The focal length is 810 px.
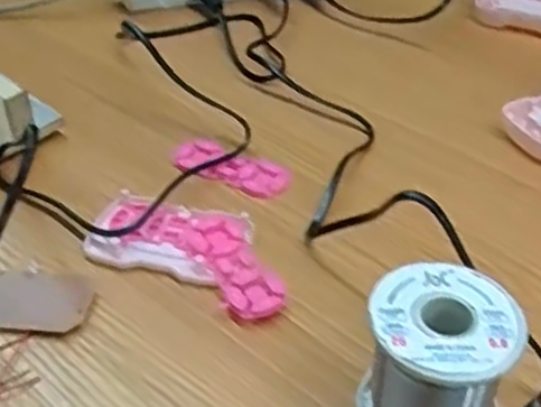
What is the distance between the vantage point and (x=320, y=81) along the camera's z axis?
0.59 meters

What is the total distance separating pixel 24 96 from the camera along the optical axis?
0.50 metres

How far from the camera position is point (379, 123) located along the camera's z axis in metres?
0.55

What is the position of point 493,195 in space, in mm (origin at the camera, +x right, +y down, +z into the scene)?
(137, -5, 493)

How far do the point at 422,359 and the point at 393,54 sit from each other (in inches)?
13.91

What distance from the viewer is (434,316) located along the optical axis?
1.085 feet

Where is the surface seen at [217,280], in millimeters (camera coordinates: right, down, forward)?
(-27, 40, 424)

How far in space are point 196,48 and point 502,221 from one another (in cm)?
27.1

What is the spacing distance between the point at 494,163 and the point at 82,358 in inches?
11.17

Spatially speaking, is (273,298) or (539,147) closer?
(273,298)

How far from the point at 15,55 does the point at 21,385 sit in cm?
34.4

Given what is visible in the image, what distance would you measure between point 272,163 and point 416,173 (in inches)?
3.53

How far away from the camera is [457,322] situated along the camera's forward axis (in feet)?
1.08

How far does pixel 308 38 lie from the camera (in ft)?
2.06

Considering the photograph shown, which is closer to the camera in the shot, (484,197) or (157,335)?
(157,335)

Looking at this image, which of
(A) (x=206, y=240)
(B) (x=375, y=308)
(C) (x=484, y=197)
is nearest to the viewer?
(B) (x=375, y=308)

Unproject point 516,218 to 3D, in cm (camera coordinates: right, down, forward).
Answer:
(14.7, 0.9, 47.7)

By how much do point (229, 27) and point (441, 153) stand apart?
21.7cm

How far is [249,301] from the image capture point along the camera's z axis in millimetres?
412

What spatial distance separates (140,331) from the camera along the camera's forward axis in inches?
16.10

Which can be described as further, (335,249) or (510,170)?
(510,170)

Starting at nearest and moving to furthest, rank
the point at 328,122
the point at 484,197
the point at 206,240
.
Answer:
the point at 206,240, the point at 484,197, the point at 328,122

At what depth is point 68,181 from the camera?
0.53m
